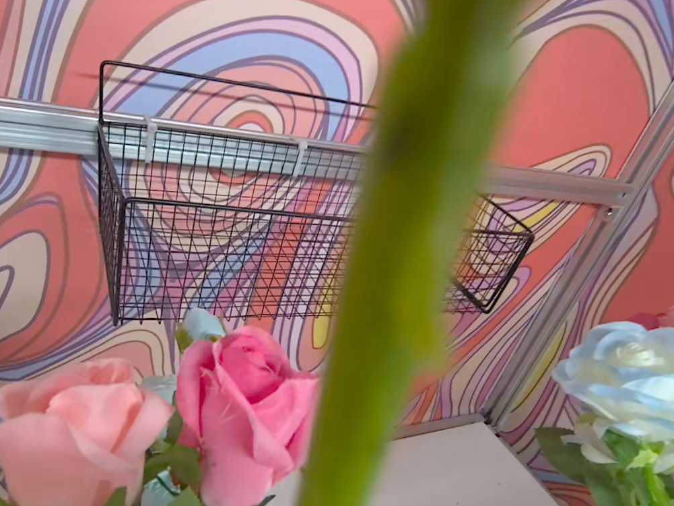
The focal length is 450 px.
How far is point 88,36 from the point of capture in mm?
365

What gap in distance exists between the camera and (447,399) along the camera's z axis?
35.26 inches

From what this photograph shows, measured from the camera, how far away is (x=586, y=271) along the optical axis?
840mm

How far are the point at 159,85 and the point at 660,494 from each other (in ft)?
1.554

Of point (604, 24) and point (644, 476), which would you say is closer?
point (644, 476)

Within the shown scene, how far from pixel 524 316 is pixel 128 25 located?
2.525 ft

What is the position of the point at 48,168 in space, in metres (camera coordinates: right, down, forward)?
(-0.269, -0.074, 0.388)

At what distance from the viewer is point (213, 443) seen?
0.137m

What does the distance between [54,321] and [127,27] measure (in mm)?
292

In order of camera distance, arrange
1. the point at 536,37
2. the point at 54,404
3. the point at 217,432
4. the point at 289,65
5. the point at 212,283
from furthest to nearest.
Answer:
the point at 536,37 > the point at 212,283 > the point at 289,65 > the point at 217,432 > the point at 54,404

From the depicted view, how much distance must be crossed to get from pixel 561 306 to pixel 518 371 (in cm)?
14.6

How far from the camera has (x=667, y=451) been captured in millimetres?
324

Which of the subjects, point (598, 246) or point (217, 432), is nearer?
point (217, 432)

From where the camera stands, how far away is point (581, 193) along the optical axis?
28.66 inches

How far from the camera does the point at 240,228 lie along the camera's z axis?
52.1 cm

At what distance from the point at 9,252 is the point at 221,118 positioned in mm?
245

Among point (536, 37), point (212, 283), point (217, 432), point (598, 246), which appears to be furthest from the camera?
point (598, 246)

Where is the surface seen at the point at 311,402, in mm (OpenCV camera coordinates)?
(-9, 47, 149)

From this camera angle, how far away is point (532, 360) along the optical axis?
91.7 cm

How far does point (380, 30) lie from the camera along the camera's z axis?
503 mm

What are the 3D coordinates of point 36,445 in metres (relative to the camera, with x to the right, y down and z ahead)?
(-0.085, 0.051, 0.112)

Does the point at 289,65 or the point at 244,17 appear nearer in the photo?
the point at 244,17

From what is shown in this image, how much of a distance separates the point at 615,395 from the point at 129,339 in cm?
46.5
